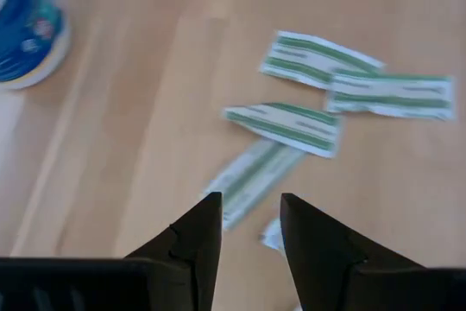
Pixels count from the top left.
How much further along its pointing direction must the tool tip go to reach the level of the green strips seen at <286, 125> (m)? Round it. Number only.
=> 0.11
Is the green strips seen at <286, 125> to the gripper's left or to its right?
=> right
